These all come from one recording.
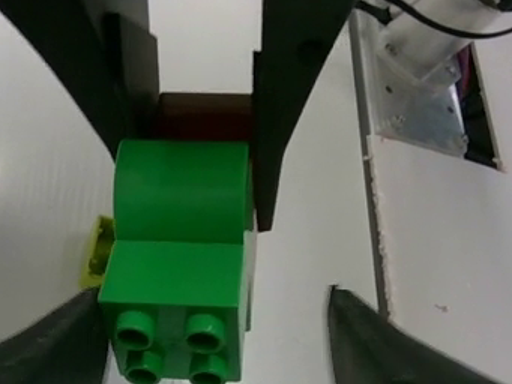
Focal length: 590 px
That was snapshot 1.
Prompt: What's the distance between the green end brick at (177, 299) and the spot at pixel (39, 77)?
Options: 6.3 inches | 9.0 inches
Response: 9.0 inches

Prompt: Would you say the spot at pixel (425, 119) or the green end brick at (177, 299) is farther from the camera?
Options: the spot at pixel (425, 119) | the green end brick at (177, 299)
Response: the spot at pixel (425, 119)

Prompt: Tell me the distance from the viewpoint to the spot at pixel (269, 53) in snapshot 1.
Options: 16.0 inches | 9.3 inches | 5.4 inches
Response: 5.4 inches

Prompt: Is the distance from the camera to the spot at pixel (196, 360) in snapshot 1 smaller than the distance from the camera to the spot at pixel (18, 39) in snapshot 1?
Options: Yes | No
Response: Yes

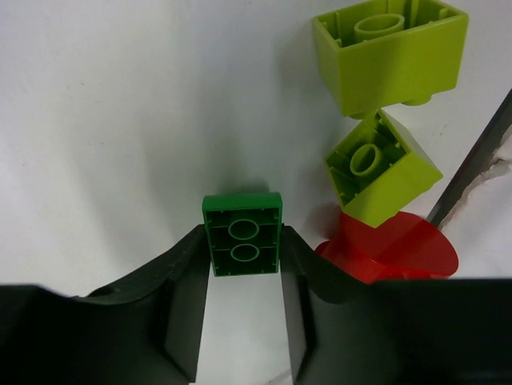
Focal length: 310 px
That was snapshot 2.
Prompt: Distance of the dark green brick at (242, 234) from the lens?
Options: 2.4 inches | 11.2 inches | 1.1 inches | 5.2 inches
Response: 5.2 inches

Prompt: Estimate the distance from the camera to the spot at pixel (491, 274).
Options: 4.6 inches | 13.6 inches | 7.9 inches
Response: 7.9 inches

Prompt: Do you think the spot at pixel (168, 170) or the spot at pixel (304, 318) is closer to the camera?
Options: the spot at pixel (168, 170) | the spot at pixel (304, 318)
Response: the spot at pixel (304, 318)

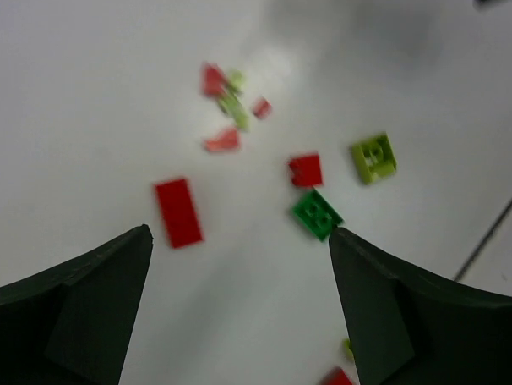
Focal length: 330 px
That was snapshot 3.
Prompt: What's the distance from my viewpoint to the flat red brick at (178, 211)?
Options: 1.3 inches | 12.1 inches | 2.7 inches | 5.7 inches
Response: 12.1 inches

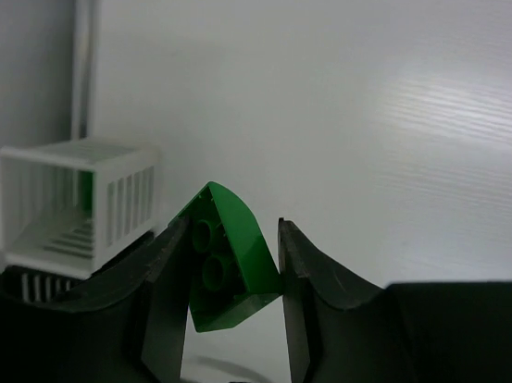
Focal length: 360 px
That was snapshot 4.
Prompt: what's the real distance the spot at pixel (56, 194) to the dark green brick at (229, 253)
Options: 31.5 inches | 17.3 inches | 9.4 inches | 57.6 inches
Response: 9.4 inches

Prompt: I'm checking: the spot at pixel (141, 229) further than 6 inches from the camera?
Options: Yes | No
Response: Yes

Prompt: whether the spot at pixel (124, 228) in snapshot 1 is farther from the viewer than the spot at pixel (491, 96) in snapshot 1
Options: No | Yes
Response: No

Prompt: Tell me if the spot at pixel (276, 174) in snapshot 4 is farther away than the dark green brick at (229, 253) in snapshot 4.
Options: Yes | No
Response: Yes

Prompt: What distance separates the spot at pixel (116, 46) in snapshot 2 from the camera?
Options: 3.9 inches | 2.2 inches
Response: 3.9 inches

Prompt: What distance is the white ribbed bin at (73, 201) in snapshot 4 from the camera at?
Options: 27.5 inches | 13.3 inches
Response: 13.3 inches

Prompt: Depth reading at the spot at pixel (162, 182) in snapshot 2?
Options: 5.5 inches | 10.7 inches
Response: 5.5 inches

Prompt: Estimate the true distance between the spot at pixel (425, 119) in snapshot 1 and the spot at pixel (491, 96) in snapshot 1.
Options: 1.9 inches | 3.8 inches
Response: 3.8 inches

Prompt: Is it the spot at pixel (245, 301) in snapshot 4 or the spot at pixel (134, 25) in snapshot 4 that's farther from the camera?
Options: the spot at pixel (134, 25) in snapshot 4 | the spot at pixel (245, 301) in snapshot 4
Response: the spot at pixel (134, 25) in snapshot 4

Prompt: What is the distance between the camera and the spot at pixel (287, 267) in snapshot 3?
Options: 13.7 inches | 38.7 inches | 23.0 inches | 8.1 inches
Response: 13.7 inches

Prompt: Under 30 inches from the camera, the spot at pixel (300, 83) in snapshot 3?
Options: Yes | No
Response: Yes

